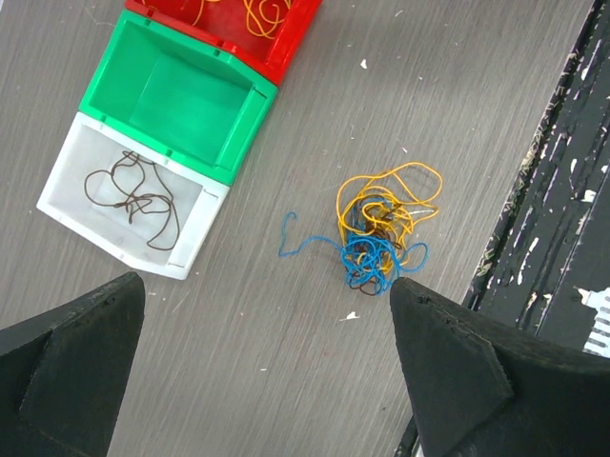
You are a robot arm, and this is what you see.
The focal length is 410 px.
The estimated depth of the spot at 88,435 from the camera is 3.9 inches.
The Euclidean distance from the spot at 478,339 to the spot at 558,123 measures 16.8 inches.
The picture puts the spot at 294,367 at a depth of 18.6 inches.
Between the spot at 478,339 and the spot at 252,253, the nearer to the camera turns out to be the spot at 478,339.
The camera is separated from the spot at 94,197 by 19.0 inches.
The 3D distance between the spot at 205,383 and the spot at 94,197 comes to 10.4 inches.
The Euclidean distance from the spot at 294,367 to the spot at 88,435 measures 15.4 inches.
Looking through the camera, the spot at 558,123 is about 17.1 inches away.
